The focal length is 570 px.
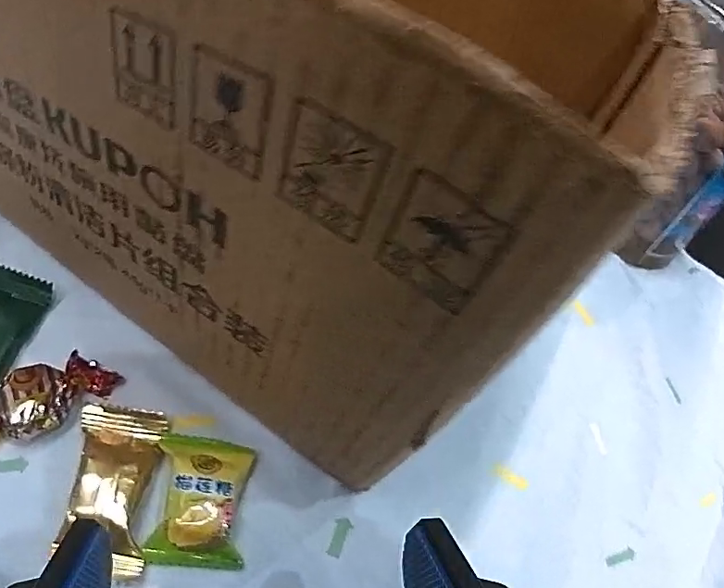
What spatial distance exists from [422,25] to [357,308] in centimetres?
5.9

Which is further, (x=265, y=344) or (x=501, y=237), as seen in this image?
(x=265, y=344)

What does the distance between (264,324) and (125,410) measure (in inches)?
2.77

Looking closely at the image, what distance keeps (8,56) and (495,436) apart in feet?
0.671

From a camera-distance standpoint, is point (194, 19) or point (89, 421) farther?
point (89, 421)

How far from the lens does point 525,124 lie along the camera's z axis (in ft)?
0.225

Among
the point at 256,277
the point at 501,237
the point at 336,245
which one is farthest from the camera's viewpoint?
the point at 256,277

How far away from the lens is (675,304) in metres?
0.287

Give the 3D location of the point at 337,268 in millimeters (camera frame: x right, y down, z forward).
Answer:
(-5, -5, 108)

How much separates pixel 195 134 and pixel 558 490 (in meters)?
0.182

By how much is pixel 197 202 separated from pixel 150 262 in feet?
0.137

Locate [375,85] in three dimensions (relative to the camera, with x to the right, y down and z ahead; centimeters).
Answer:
(0.3, -2.9, 7.7)

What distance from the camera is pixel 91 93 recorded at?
11.2 cm

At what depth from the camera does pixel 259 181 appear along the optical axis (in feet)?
0.339

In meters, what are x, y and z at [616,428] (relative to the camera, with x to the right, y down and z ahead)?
(0.114, 0.054, 0.229)

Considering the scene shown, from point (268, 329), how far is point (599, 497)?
0.158m

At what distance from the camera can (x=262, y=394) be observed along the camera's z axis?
0.167 meters

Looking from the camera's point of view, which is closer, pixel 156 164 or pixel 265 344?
pixel 156 164

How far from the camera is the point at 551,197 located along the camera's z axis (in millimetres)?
73

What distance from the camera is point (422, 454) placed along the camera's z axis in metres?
0.198

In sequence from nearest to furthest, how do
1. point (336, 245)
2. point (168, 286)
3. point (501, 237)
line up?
point (501, 237)
point (336, 245)
point (168, 286)

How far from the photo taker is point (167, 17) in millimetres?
86

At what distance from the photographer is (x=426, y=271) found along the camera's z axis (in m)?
0.095
